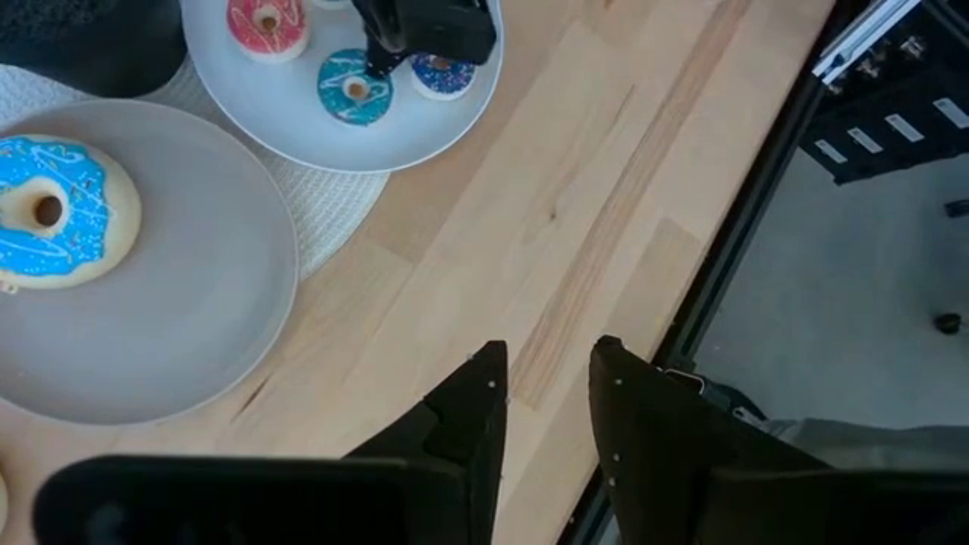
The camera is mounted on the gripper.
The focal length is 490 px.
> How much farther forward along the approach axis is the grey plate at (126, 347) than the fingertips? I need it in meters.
Estimated 0.160 meters.
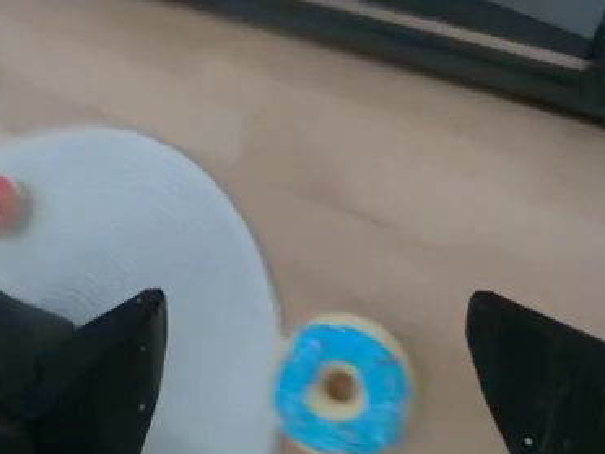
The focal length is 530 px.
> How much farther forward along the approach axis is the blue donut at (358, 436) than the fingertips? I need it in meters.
Estimated 0.129 meters.
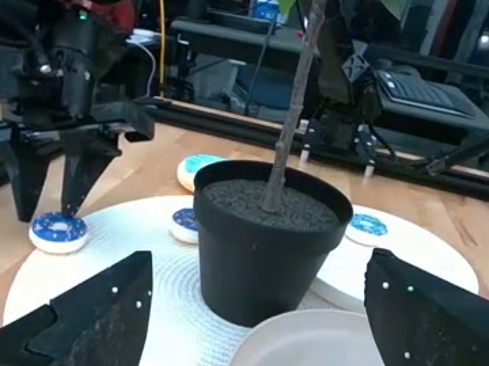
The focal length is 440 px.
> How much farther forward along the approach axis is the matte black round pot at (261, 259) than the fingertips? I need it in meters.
Estimated 0.172 meters.
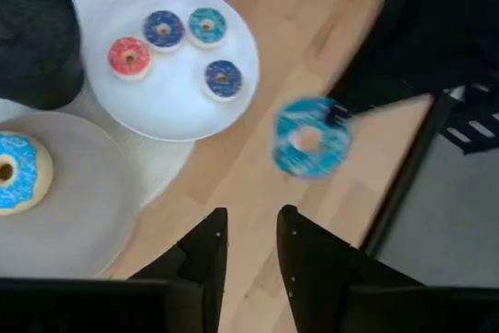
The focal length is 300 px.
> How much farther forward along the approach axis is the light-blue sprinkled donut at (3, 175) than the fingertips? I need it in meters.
Estimated 0.179 meters.
